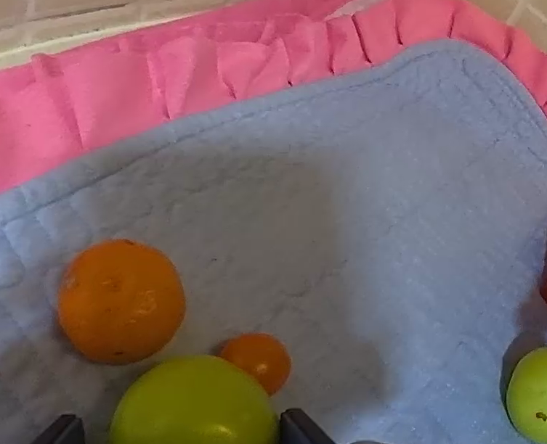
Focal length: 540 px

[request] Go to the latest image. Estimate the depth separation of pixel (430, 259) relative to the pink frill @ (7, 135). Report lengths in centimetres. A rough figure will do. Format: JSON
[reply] {"value_cm": 8}
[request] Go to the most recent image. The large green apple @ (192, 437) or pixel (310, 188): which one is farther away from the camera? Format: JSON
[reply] {"value": "pixel (310, 188)"}
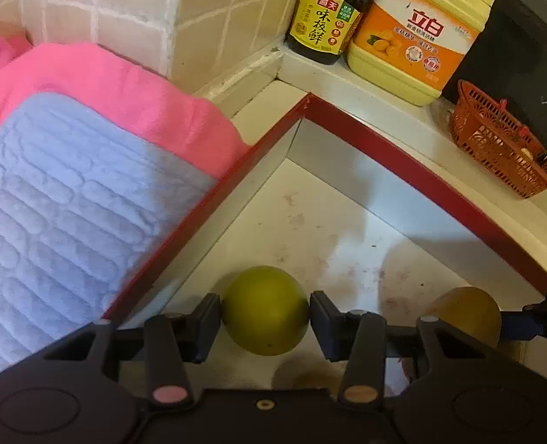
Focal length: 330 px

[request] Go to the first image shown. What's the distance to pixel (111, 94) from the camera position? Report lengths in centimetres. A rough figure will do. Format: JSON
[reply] {"value_cm": 24}
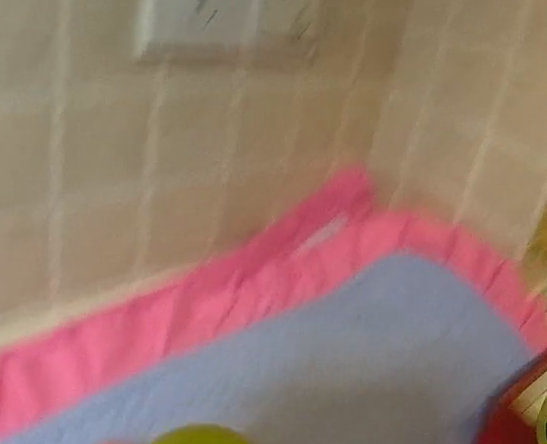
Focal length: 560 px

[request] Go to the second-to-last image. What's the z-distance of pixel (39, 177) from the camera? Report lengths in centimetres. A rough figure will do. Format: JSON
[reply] {"value_cm": 20}
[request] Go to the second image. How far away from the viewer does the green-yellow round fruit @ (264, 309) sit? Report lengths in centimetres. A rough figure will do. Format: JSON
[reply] {"value_cm": 13}
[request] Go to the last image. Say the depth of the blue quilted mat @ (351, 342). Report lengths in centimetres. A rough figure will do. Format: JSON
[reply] {"value_cm": 46}
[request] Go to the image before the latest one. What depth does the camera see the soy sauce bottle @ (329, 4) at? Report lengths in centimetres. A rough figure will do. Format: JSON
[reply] {"value_cm": 33}
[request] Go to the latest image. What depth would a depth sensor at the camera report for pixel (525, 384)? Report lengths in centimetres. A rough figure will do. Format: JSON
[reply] {"value_cm": 37}
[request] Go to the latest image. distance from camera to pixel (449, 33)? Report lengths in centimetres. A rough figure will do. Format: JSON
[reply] {"value_cm": 52}
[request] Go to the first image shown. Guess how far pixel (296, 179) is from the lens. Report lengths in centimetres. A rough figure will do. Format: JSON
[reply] {"value_cm": 27}
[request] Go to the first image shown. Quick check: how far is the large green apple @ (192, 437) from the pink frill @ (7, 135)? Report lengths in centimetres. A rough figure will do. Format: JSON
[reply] {"value_cm": 15}
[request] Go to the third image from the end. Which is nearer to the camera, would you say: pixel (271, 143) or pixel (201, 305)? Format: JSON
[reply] {"value": "pixel (201, 305)"}
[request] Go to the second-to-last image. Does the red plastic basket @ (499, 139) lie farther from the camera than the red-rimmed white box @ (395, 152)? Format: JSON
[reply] {"value": true}
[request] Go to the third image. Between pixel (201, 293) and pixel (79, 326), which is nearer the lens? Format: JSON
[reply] {"value": "pixel (79, 326)"}
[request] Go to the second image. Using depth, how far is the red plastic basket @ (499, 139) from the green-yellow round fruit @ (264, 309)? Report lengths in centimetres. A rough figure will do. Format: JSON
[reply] {"value_cm": 39}
